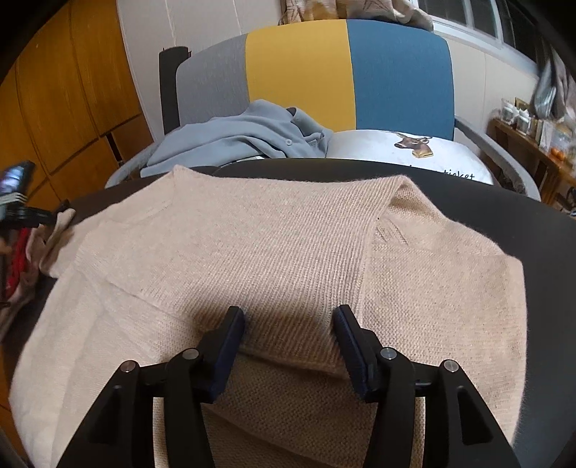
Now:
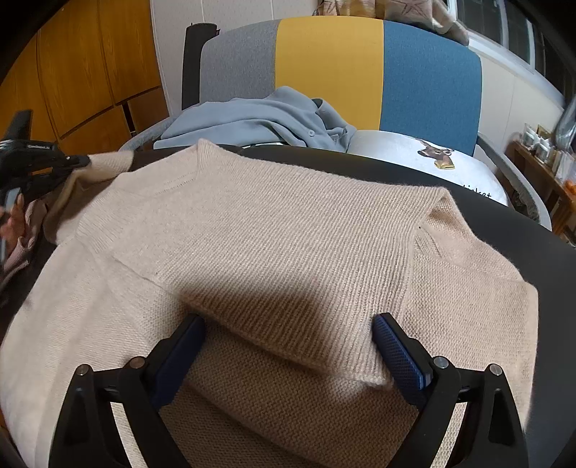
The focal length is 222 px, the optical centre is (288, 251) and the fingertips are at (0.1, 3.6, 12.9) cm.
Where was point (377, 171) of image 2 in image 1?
[348, 171]
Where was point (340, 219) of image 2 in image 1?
[297, 222]
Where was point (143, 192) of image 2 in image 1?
[130, 220]
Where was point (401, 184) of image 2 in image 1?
[358, 179]
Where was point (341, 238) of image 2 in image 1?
[297, 240]
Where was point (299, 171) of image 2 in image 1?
[262, 183]
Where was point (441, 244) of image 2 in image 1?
[407, 232]
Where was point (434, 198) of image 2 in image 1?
[392, 187]
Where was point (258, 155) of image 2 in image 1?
[228, 173]
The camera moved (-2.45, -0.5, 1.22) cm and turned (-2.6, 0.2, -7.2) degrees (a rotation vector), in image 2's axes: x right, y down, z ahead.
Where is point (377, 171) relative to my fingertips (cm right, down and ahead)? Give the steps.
Same point in image 1: (348, 171)
Lens distortion: too large to triangulate
Estimated depth ≈ 24.7 cm
Right of the camera ≈ 11.1 cm
Down from the camera ≈ -10.0 cm
From the fingertips = (right, down, depth) − fingertips = (11.1, -10.0, 24.7) − (0.1, 3.6, 12.9) = (11.0, -13.6, 11.8) cm
Would the fingertips close on that exact spot? no
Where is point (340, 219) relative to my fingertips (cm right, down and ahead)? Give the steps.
Same point in image 1: (297, 222)
Lens distortion: small
Corrected for the turn = (297, 222) rotated by (2.6, -0.2, 7.2) degrees = (301, 213)
Disparity in x = 301 − 340 = -39 px
Pixels from centre = 301 − 288 = 13 px
Depth = (focal length × move right − pixels from centre × move ahead) / disparity = (222 × (-2.45) − 13 × 1.22) / (-39) = (-543.9 − 15.86) / (-39) = -559.76 / (-39) = 14.4 cm
Right of the camera = (x − centre x) × depth / focal length = (340 − 288) × 14.4 / 222 = 3.4 cm
Down from the camera = (y − centre y) × depth / focal length = (219 − 251) × 14.4 / 222 = -2.1 cm
From the fingertips = (right, down, depth) − fingertips = (3.4, -2.1, 14.4) − (0.1, 3.6, 12.9) = (3.3, -5.7, 1.5) cm
Would the fingertips close on that exact spot? no
